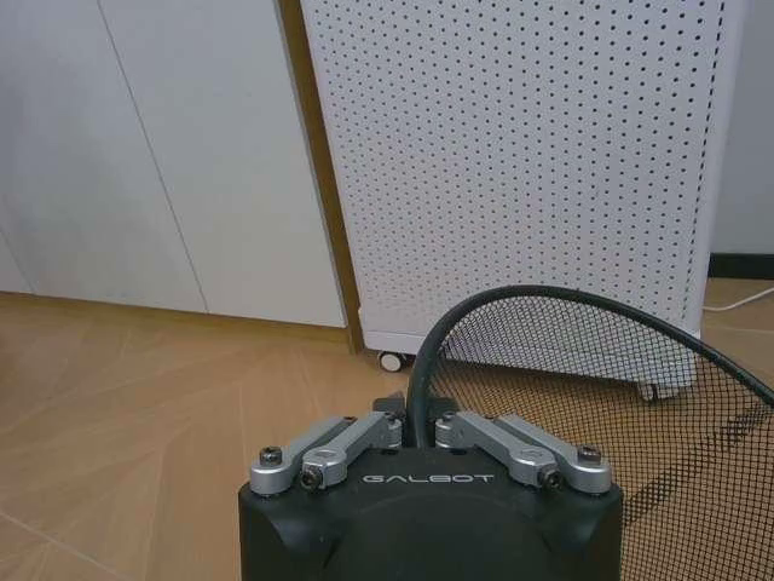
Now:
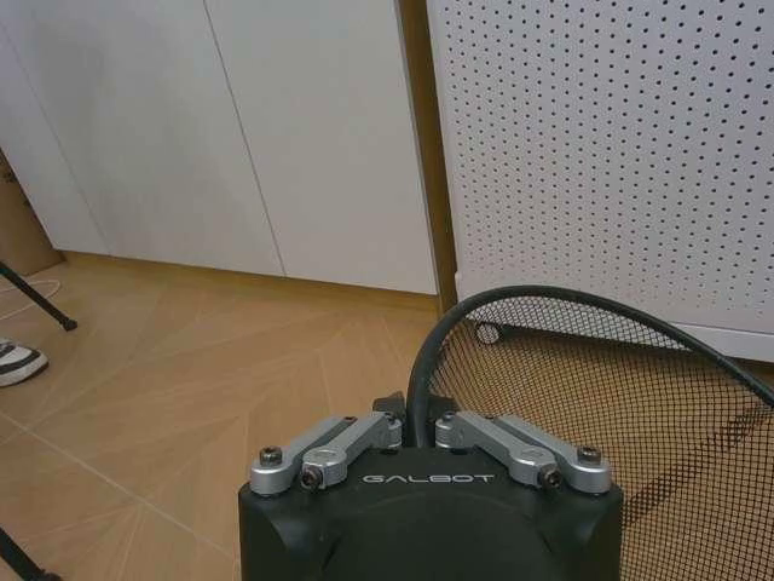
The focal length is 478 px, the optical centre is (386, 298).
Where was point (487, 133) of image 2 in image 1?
[374, 187]
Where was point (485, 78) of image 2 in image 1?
[367, 140]
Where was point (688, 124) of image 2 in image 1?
[529, 183]
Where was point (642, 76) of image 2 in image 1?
[491, 144]
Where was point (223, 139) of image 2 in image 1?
[142, 185]
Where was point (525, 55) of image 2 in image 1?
[398, 123]
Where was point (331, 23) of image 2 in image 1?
[236, 87]
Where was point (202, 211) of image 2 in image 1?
[125, 251]
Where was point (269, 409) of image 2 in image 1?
[184, 442]
